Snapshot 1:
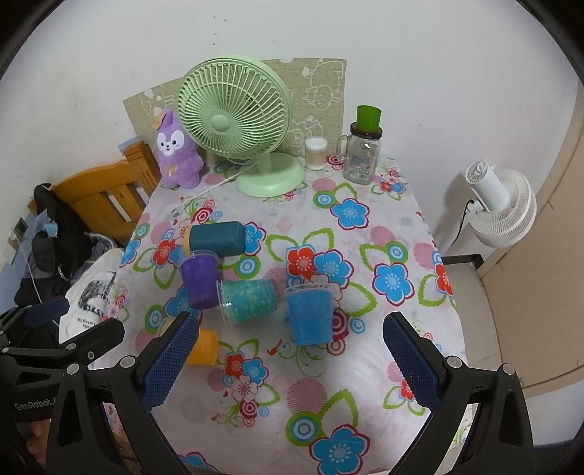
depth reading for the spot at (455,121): 18 inches
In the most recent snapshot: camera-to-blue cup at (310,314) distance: 11 inches
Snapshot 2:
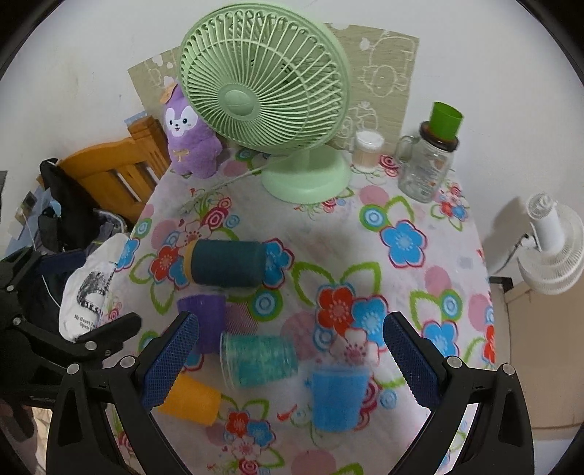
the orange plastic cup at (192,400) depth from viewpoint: 8 inches
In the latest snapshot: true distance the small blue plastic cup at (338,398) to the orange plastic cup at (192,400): 6 inches
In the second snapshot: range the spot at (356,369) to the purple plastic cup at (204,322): 8 inches
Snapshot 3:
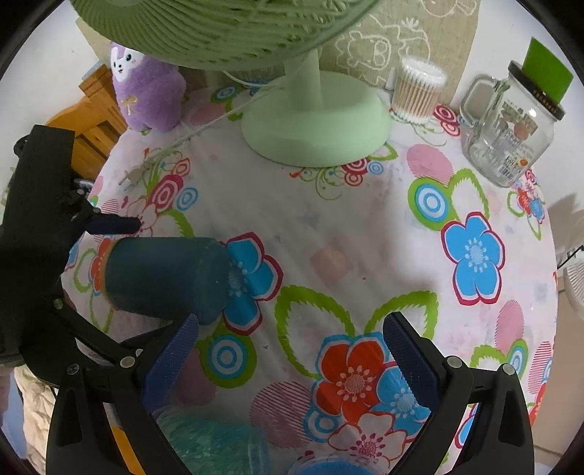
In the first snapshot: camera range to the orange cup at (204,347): 11 inches
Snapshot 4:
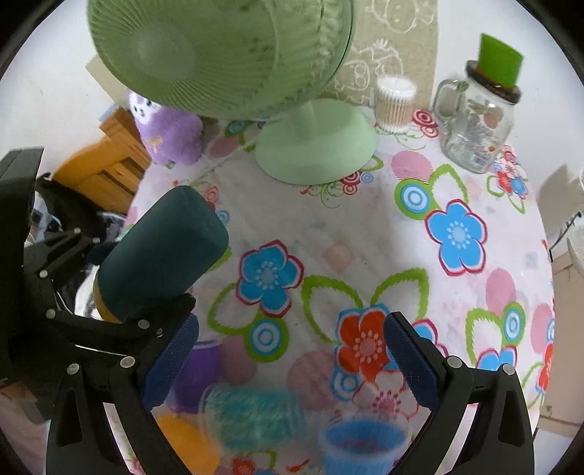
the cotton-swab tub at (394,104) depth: 9 inches
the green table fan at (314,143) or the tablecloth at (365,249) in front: the tablecloth
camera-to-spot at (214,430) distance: 5 inches
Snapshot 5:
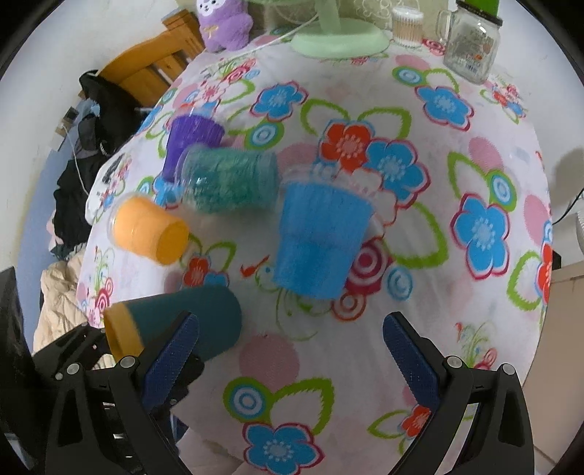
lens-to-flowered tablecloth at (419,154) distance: 7 inches
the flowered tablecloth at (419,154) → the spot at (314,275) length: 7 inches
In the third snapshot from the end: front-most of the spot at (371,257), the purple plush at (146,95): the spot at (371,257)
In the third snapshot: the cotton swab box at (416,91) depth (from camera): 7 inches
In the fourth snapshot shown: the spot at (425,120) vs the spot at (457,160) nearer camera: the spot at (457,160)
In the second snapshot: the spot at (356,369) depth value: 10 inches
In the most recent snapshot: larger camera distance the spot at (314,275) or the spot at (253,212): the spot at (253,212)
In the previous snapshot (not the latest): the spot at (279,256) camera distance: 10 inches
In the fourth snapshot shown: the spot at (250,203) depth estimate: 11 inches
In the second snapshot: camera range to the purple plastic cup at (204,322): 10 inches
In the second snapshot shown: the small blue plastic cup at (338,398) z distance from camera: 7 inches
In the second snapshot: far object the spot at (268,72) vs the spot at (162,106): the spot at (162,106)
